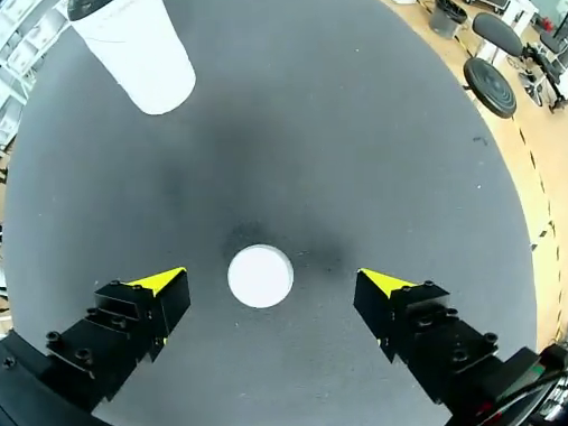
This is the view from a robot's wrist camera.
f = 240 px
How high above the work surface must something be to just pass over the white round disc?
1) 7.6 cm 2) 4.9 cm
2)
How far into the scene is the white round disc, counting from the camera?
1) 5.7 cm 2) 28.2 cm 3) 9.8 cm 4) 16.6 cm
3)
